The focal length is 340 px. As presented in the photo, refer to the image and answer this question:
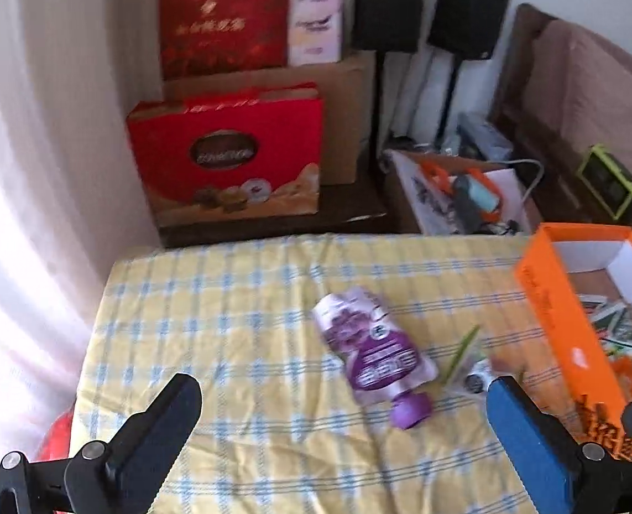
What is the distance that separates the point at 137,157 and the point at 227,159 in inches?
6.21

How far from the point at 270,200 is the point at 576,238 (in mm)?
496

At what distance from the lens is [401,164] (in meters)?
0.676

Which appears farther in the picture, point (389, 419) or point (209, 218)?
point (209, 218)

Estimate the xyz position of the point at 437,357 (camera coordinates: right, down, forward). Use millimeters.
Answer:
(100, 83, 263)

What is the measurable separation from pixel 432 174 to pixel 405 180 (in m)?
0.105

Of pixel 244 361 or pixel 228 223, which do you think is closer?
pixel 244 361

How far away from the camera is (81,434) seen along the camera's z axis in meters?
0.206

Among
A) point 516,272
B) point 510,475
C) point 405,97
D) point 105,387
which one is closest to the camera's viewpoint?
point 510,475

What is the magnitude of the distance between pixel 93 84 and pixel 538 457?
458mm

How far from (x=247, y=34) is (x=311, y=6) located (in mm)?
123

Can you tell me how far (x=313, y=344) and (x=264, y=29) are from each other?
51.2 cm

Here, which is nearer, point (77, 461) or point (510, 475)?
point (77, 461)

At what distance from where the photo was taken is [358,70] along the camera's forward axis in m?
0.543

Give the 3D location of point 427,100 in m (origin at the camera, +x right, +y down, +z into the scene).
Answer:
(0.328, -0.482, 0.930)

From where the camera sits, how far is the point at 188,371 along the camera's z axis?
25.3 cm

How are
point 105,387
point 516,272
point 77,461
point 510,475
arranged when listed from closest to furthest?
point 77,461 < point 510,475 < point 105,387 < point 516,272

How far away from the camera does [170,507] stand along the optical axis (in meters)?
0.176

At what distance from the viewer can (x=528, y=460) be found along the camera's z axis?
0.065 meters

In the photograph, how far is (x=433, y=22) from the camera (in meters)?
0.684

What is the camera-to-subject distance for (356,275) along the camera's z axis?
0.322 m

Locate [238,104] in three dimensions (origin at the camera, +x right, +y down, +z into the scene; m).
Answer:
(-0.120, -0.232, 0.476)

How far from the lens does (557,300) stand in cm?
24.9
